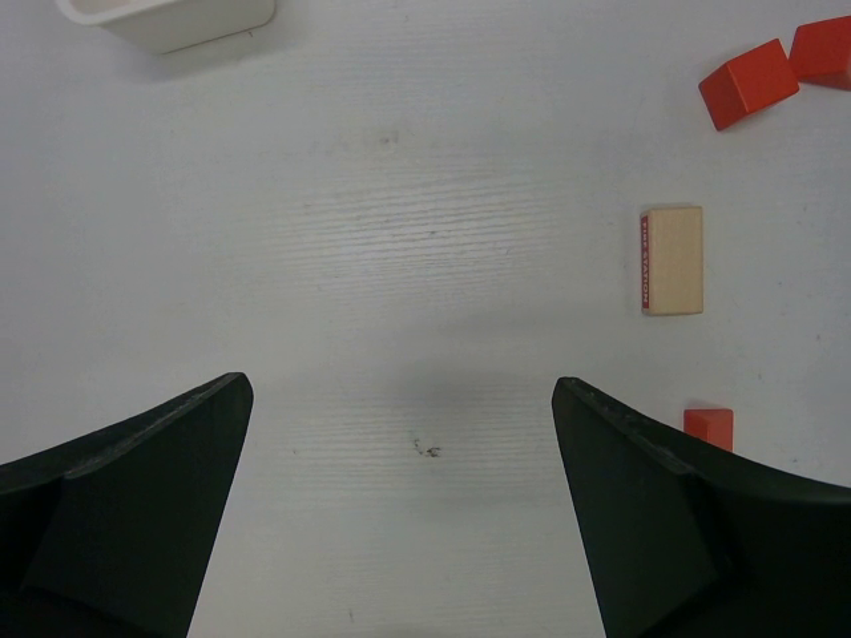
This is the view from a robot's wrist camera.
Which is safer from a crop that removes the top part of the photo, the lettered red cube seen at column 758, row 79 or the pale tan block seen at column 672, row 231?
the pale tan block

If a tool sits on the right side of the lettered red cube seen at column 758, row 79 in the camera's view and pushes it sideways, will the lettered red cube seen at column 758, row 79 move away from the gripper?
no

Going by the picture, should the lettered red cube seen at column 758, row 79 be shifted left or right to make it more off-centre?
right

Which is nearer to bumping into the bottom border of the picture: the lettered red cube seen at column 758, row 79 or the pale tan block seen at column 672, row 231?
the pale tan block

